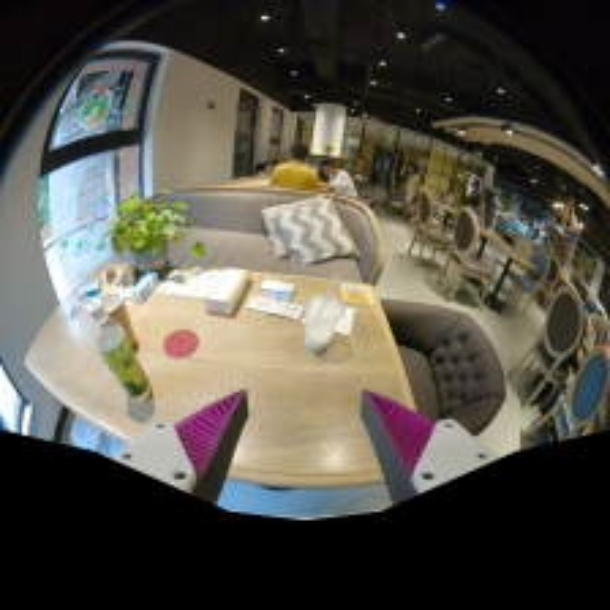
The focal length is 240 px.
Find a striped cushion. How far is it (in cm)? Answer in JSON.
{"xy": [314, 232], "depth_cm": 133.5}
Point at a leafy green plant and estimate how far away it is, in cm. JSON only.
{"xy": [137, 224], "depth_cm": 58.1}
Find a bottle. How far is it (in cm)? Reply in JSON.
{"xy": [113, 347], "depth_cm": 27.7}
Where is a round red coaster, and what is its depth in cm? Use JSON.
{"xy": [181, 344], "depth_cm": 49.4}
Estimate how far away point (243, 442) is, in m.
0.344
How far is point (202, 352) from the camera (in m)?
0.489
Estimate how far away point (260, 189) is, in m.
1.482
